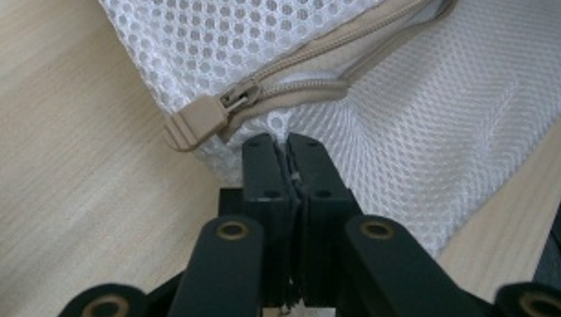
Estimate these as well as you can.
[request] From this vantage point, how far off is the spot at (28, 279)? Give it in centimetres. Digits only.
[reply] 11.7
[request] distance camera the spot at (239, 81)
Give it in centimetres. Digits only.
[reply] 10.5
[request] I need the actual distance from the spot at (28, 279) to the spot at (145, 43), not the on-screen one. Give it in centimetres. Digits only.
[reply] 8.1
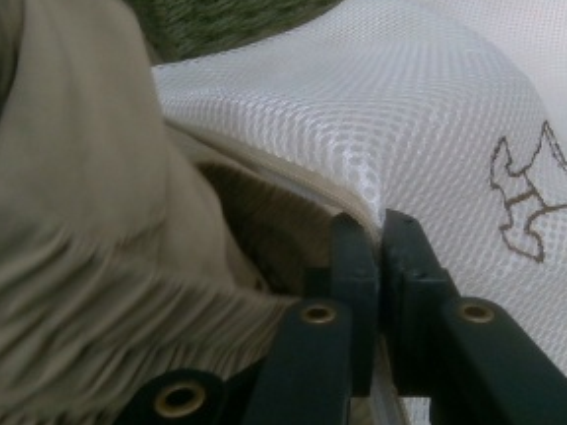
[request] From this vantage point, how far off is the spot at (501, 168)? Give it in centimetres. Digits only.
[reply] 14.8
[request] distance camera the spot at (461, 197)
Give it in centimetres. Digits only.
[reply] 13.7
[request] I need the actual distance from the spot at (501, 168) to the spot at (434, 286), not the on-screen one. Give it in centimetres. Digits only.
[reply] 9.8
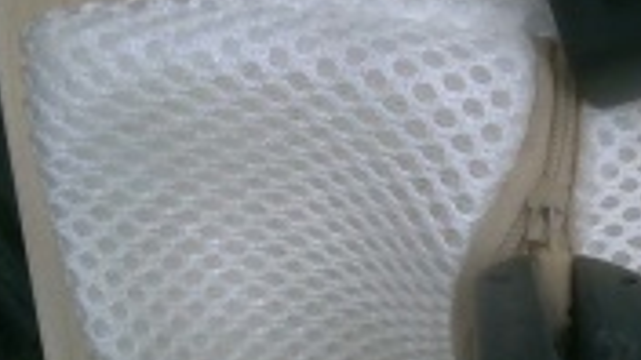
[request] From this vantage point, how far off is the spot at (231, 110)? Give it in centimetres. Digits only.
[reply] 10.5
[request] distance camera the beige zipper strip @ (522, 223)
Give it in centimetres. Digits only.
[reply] 9.6
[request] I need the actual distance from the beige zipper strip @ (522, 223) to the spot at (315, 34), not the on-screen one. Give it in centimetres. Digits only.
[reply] 3.4
